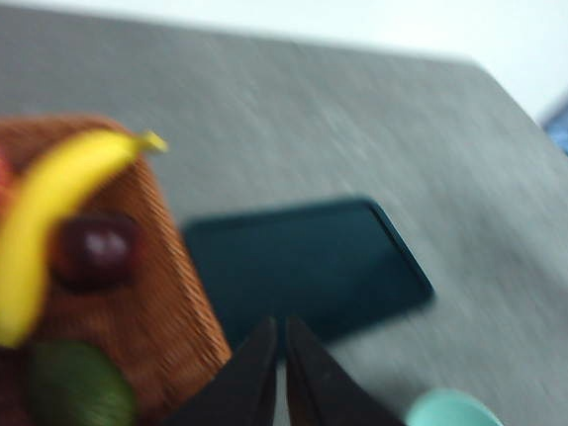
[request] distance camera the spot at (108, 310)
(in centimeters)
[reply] Its depth is about 35.6 centimeters.
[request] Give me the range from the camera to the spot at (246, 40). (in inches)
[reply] Around 28.8 inches.
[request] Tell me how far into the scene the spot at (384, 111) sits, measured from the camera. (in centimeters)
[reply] Approximately 77.1 centimeters.
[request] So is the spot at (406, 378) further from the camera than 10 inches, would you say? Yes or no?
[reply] Yes
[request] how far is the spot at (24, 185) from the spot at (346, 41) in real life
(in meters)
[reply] Looks like 0.674 meters.
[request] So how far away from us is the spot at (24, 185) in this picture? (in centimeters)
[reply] It's 35.4 centimeters away.
